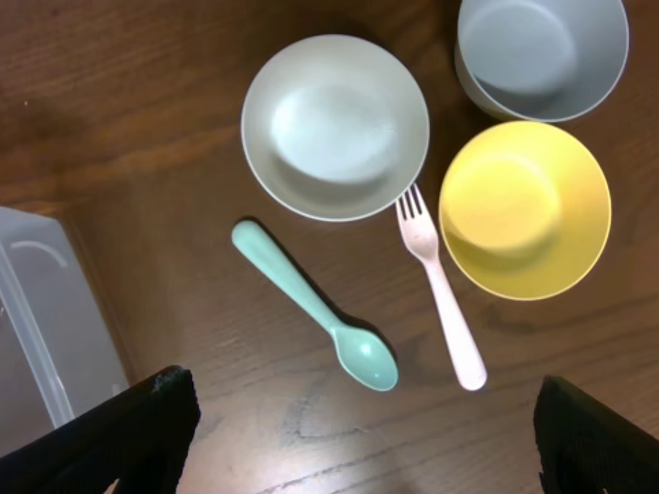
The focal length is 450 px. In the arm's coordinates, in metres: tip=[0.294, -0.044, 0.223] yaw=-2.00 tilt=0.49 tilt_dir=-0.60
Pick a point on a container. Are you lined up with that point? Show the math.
Container: at (4, 386)
Spot straight below the gripper: (333, 308)
Gap right in the image: about -0.229 m
Gap up in the image: about -0.054 m
Image right, in the arm's axes = (cos(yaw), sin(yaw)) = (cos(-2.00), sin(-2.00)) = (-0.416, -0.909)
Image up, in the arm's axes = (-sin(yaw), cos(yaw)) = (0.909, -0.416)
Move = gap right * image right + gap up * image up = -0.229 * (-0.416, -0.909) + (-0.054) * (0.909, -0.416) = (0.046, 0.231) m
New position = tip + move = (0.294, -0.044) + (0.046, 0.231) = (0.340, 0.187) m
Length of the move = sqrt(0.046^2 + 0.231^2) = 0.236 m
Lined up (within 0.02 m)? 0.236 >= 0.02, so no
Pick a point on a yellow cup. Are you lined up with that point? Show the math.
Yellow cup: at (523, 192)
Spot straight below the gripper: (333, 308)
Gap right in the image: about 0.143 m
Gap up in the image: about 0.087 m
Image right, in the arm's axes = (cos(yaw), sin(yaw)) = (cos(-2.00), sin(-2.00)) = (-0.416, -0.909)
Image up, in the arm's axes = (-sin(yaw), cos(yaw)) = (0.909, -0.416)
Move = gap right * image right + gap up * image up = 0.143 * (-0.416, -0.909) + 0.087 * (0.909, -0.416) = (0.020, -0.166) m
New position = tip + move = (0.294, -0.044) + (0.020, -0.166) = (0.314, -0.210) m
Length of the move = sqrt(0.020^2 + (-0.166)^2) = 0.167 m
Lined up (within 0.02 m)? 0.167 >= 0.02, so no
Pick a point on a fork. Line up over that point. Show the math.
Fork: at (413, 217)
Spot straight below the gripper: (333, 308)
Gap right in the image: about 0.058 m
Gap up in the image: about 0.067 m
Image right, in the arm's axes = (cos(yaw), sin(yaw)) = (cos(-2.00), sin(-2.00)) = (-0.416, -0.909)
Image up, in the arm's axes = (-sin(yaw), cos(yaw)) = (0.909, -0.416)
Move = gap right * image right + gap up * image up = 0.058 * (-0.416, -0.909) + 0.067 * (0.909, -0.416) = (0.037, -0.081) m
New position = tip + move = (0.294, -0.044) + (0.037, -0.081) = (0.331, -0.125) m
Length of the move = sqrt(0.037^2 + (-0.081)^2) = 0.089 m
Already lined up (within 0.02 m)? 0.089 >= 0.02, so no
